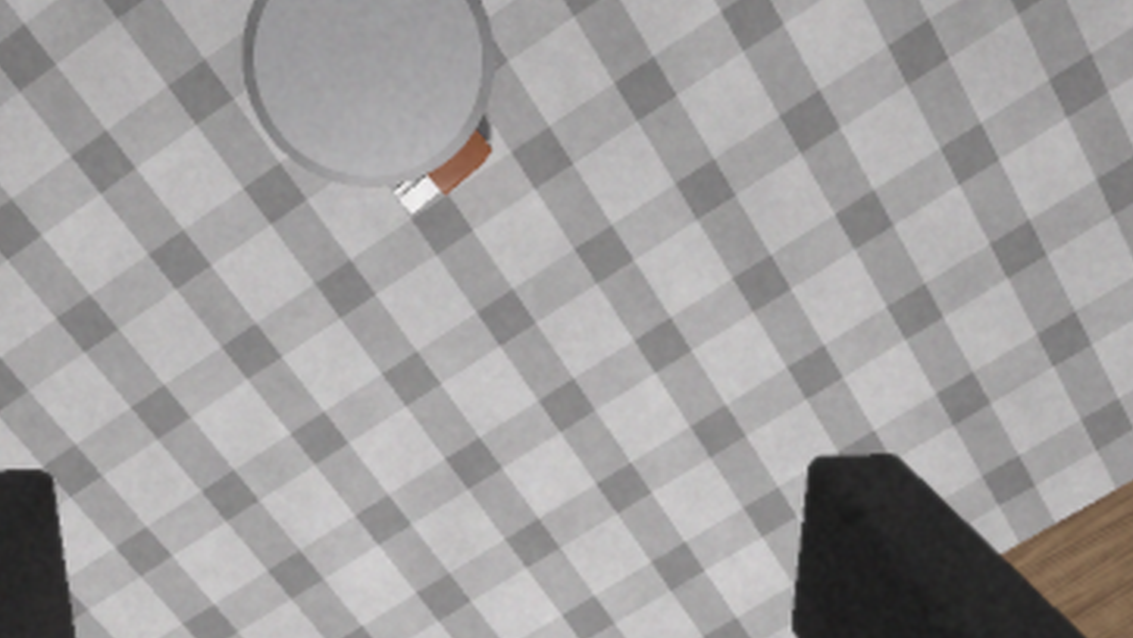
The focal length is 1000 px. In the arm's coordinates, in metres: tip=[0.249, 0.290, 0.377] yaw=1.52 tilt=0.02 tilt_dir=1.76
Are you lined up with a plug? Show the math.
Plug: at (446, 173)
Going straight down, the gripper lands at: (414, 153)
Error right in the picture ≈ 0.012 m
Error up in the picture ≈ -0.006 m
Picture right, in the arm's axes = (cos(yaw), sin(yaw)) = (cos(1.52), sin(1.52)) = (0.051, 0.999)
Picture up, in the arm's axes = (-sin(yaw), cos(yaw)) = (-0.999, 0.051)
Move = error right * picture right + error up * picture up = 0.012 * (0.051, 0.999) + (-0.006) * (-0.999, 0.051) = (0.007, 0.012) m
Target = tip + move = (0.249, 0.290) + (0.007, 0.012) = (0.256, 0.302) m
Length of the move = sqrt(0.007^2 + 0.012^2) = 0.014 m
Lined up (within 0.02 m)? 0.014 < 0.02, so yes
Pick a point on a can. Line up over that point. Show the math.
Can: at (367, 57)
Going straight down, the gripper lands at: (414, 153)
Error right in the picture ≈ -0.013 m
Error up in the picture ≈ 0.043 m
Picture right, in the arm's axes = (cos(yaw), sin(yaw)) = (cos(1.52), sin(1.52)) = (0.051, 0.999)
Picture up, in the arm's axes = (-sin(yaw), cos(yaw)) = (-0.999, 0.051)
Move = error right * picture right + error up * picture up = -0.013 * (0.051, 0.999) + 0.043 * (-0.999, 0.051) = (-0.044, -0.011) m
Target = tip + move = (0.249, 0.290) + (-0.044, -0.011) = (0.205, 0.279) m
Length of the move = sqrt((-0.044)^2 + (-0.011)^2) = 0.045 m
Already lined up (within 0.02 m)? 0.045 >= 0.02, so no
